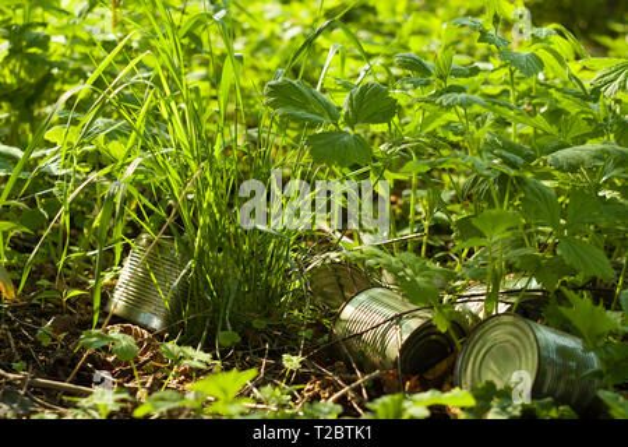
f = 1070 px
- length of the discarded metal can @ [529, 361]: 12 centimeters
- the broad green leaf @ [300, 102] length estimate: 7 centimeters
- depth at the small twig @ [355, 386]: 91 centimeters
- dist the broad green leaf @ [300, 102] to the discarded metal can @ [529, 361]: 31 centimeters
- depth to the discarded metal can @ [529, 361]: 88 centimeters
